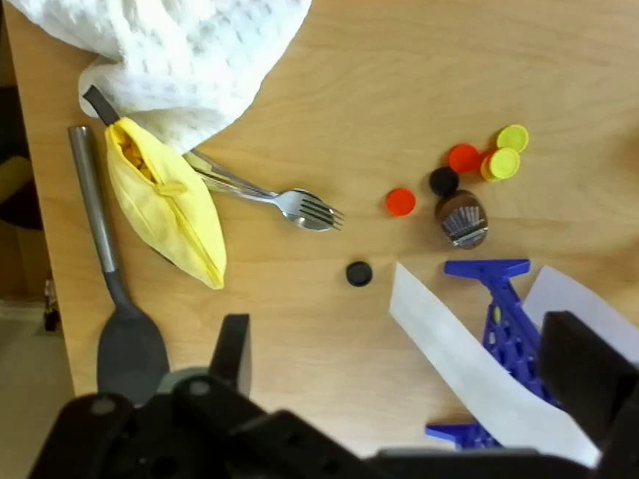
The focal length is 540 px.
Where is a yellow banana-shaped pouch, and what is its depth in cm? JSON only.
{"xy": [173, 206], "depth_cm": 55.1}
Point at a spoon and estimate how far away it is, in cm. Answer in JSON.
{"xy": [308, 222], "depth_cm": 60.5}
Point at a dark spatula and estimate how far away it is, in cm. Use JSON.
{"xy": [132, 352], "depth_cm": 68.1}
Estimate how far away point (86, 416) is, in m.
0.10
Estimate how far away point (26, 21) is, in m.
0.52
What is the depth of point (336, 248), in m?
0.65
